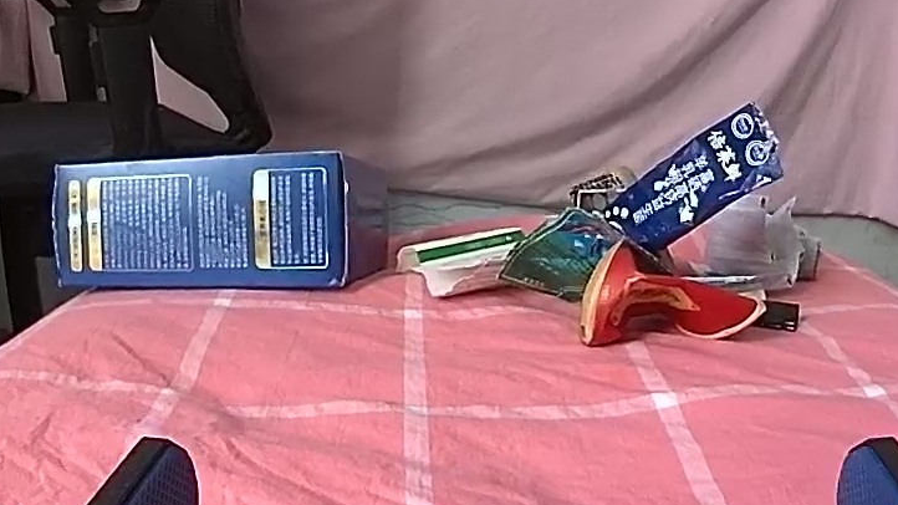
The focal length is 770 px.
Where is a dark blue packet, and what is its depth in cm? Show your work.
Position in the image: (699, 179)
Opposite edges: (673, 151), (714, 217)
Apparent size = sqrt((714 - 673)^2 + (217 - 151)^2) = 78 px
True size: about 3.8 cm
Distance from the camera = focal length * true size / apparent size = 770 * 3.8 / 78 = 37.5 cm
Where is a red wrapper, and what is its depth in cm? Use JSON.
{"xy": [662, 310], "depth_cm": 36.4}
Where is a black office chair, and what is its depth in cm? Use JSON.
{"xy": [146, 61], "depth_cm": 74.1}
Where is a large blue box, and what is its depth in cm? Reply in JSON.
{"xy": [220, 220], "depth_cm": 39.9}
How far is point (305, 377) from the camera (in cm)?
32.1
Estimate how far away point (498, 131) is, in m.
1.270
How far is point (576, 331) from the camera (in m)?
0.375
